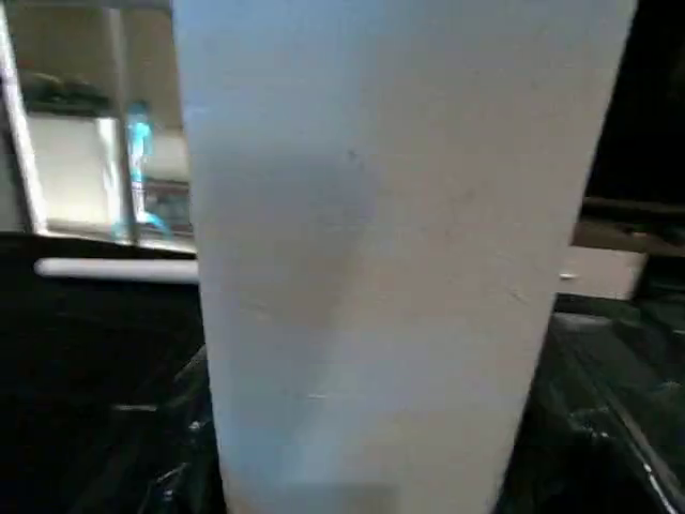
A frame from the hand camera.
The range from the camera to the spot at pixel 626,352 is 55.0 cm.
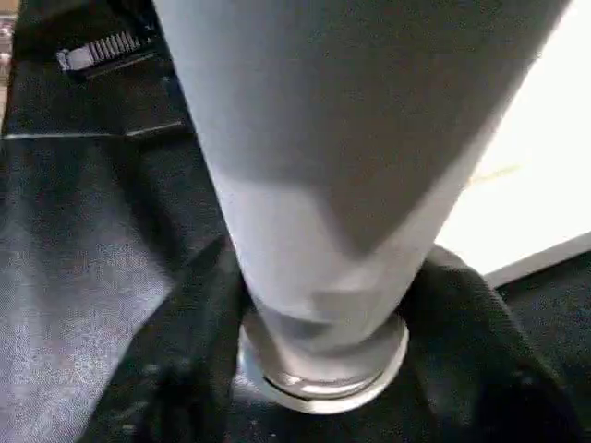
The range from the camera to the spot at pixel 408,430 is 13.7 cm.
